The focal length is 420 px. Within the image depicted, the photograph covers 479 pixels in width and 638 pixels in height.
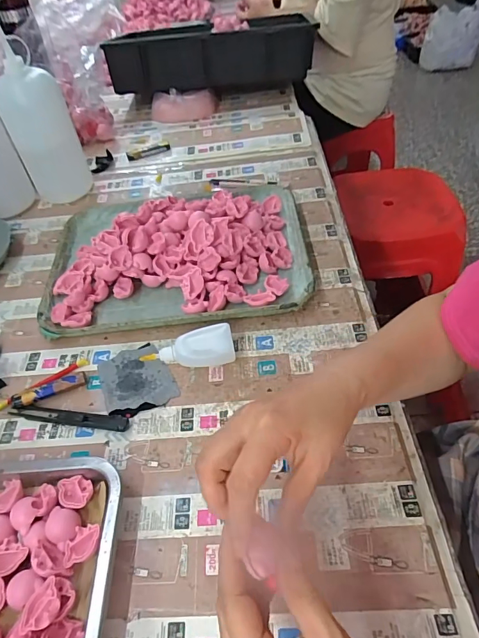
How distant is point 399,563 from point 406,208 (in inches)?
33.69

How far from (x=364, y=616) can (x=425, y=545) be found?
7.3 cm

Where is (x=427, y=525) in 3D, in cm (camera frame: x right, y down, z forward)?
(15.0, 17.1, 32.0)

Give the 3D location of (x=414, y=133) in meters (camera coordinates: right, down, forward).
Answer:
(0.833, -0.849, 2.201)

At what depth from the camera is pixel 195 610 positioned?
0.935 feet

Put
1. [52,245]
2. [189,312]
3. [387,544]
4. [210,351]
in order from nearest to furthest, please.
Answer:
[387,544] < [210,351] < [189,312] < [52,245]

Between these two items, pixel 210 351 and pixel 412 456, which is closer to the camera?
pixel 412 456

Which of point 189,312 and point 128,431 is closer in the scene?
point 128,431

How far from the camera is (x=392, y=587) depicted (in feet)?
0.944

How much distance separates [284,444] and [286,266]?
0.337 m

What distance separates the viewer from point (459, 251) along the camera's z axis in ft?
3.112

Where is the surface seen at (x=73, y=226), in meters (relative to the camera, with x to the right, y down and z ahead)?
(-0.252, -0.127, 0.640)

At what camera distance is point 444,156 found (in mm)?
2077

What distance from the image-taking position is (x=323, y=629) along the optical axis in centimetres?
19.5

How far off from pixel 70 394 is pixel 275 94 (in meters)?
0.808

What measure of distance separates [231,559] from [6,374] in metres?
0.382

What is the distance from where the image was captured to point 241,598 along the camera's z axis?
0.205m

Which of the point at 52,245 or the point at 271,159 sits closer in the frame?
the point at 52,245

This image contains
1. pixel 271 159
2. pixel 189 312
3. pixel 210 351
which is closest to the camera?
pixel 210 351

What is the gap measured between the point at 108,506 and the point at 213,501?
136 millimetres

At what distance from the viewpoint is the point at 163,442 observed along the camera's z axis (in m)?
0.393

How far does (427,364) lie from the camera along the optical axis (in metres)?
0.360

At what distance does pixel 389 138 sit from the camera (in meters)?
1.429
